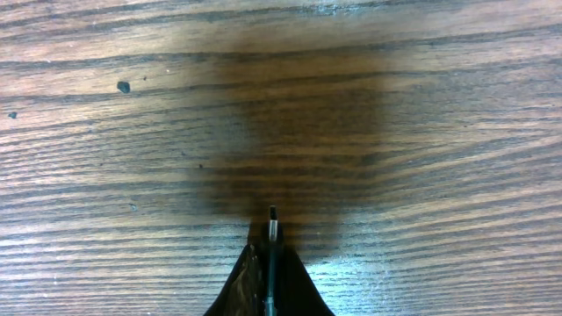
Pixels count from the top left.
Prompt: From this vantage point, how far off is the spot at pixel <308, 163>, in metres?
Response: Roughly 0.085 meters.

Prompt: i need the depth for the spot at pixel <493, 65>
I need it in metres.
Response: Roughly 0.073 meters.

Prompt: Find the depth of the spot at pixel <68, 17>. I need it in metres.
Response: Roughly 0.076 meters.

